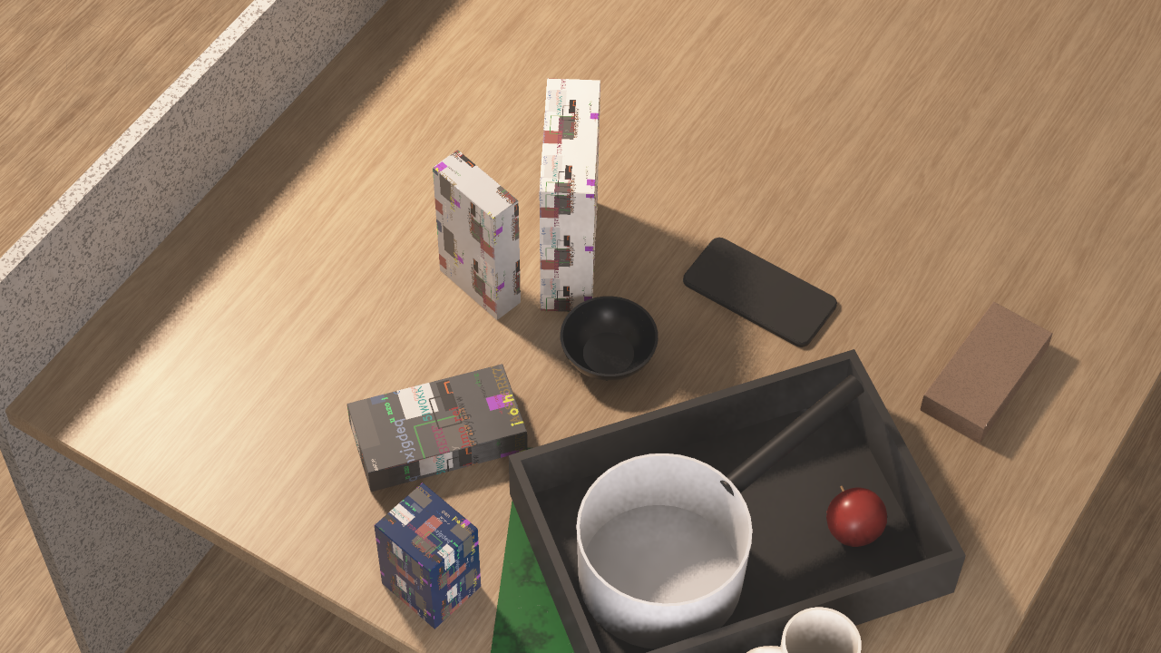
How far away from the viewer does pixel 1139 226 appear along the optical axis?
2416 millimetres

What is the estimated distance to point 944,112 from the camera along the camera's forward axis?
8.240 feet

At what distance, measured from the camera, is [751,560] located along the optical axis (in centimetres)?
215.9

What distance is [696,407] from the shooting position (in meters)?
2.182

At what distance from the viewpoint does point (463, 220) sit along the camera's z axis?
2.243 m

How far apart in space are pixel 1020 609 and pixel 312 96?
1009mm

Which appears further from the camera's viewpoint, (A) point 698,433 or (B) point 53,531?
(B) point 53,531

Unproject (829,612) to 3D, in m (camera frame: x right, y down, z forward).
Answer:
(0.235, 0.270, 2.024)

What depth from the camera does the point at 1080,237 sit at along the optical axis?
240.6cm

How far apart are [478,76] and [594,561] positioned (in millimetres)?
670

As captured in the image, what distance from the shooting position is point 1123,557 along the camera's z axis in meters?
2.885

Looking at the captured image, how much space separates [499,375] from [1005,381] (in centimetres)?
53.3

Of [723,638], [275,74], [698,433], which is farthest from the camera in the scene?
[275,74]

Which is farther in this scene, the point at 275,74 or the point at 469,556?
the point at 275,74

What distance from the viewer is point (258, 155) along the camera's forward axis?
246.3 centimetres

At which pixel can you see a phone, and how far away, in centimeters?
(760, 292), 234.7 centimeters

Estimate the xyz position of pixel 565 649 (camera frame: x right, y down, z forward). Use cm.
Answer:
(-1.5, 31.7, 210.3)

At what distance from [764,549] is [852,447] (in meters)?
0.156

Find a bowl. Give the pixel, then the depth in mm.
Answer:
[609, 337], 2315 mm
